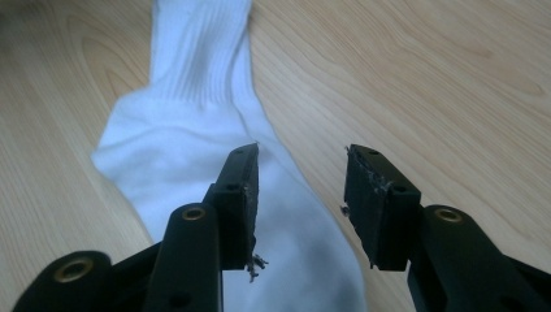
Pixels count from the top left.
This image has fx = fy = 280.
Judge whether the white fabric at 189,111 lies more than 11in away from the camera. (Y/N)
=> N
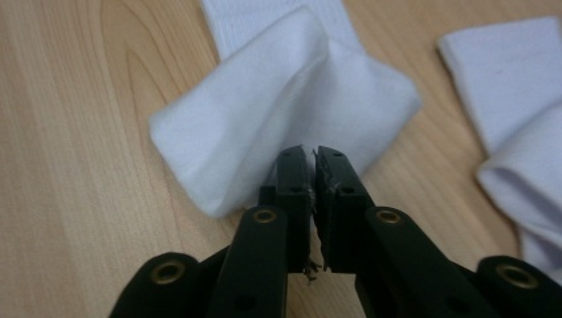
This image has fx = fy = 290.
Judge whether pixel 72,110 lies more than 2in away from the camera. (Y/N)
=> Y
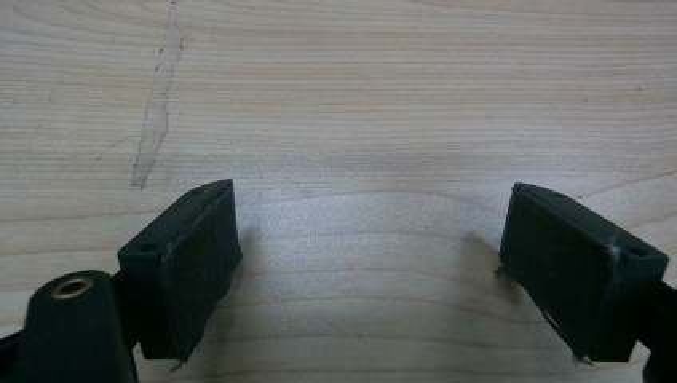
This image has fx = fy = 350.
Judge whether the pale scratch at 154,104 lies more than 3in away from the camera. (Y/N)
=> Y
